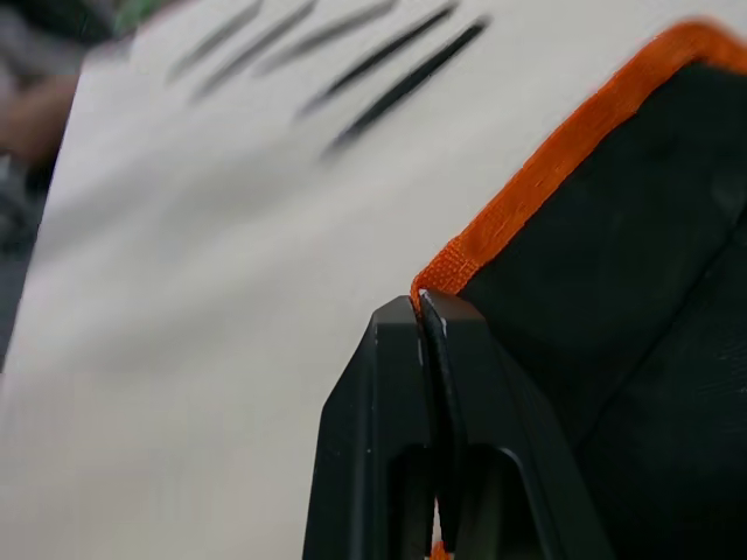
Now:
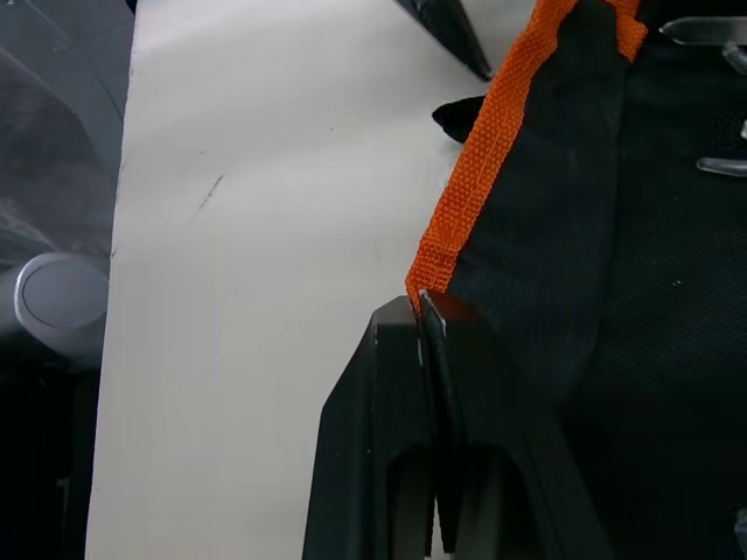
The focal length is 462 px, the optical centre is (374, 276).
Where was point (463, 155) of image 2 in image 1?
moved
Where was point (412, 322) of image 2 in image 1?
on the gripper
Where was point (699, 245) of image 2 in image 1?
out of view
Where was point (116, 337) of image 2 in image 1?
out of view
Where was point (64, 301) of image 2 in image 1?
out of view
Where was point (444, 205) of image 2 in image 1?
moved
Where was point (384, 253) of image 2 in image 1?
out of view
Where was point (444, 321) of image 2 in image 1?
on the gripper
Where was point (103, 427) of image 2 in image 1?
out of view
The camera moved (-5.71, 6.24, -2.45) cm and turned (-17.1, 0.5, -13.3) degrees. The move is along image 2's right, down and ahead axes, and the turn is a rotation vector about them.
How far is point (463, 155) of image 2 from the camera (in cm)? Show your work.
In image 1: it moved, so can't triangulate
Estimated depth ≈ 11.0 cm
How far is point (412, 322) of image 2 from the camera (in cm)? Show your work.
In image 1: it moves with the camera, so can't triangulate
Estimated depth ≈ 7.7 cm
